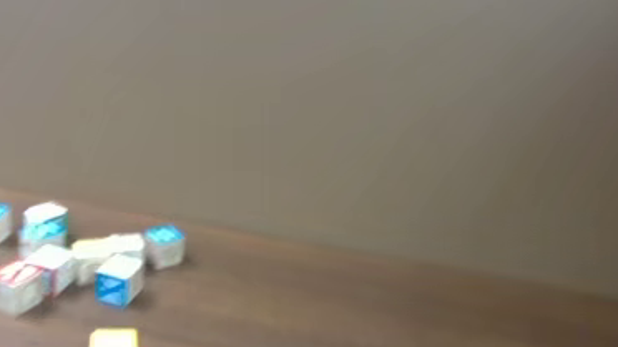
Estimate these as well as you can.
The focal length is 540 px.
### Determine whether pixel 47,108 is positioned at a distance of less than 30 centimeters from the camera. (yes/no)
No.

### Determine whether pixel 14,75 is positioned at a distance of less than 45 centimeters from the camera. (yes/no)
No.

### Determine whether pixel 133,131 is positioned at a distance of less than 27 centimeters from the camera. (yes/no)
No.

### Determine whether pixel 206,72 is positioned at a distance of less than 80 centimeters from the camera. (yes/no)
Yes.

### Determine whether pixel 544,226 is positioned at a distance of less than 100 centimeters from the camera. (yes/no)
Yes.

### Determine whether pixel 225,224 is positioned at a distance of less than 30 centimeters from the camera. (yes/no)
No.

